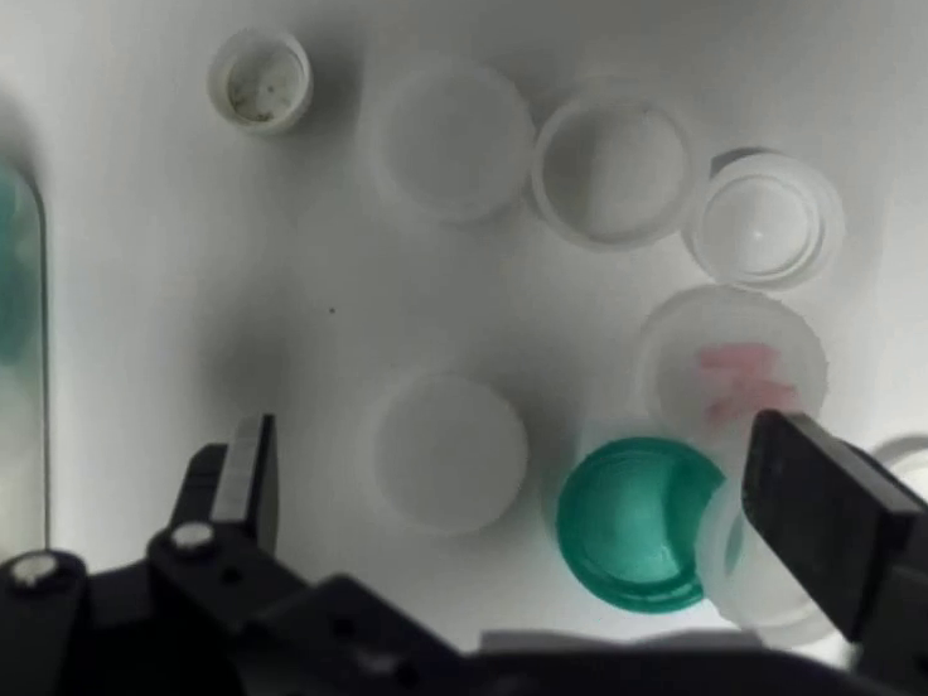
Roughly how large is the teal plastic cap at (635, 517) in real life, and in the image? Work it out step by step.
Actual size ≈ 4.0 cm
Endpoints: (620, 606), (649, 437)
Apparent size = sqrt((649 - 620)^2 + (606 - 437)^2) = 171 px
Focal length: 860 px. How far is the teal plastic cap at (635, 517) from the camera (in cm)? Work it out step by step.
Distance from the camera = focal length * actual size / apparent size = 860 * 4.0 / 171 = 20.1 cm
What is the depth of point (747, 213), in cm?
20.7
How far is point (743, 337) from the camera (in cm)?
19.9
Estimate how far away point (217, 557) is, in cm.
11.1
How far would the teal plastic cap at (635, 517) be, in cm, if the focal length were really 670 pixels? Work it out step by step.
Distance from the camera = focal length * actual size / apparent size = 670 * 4.0 / 171 = 15.7 cm
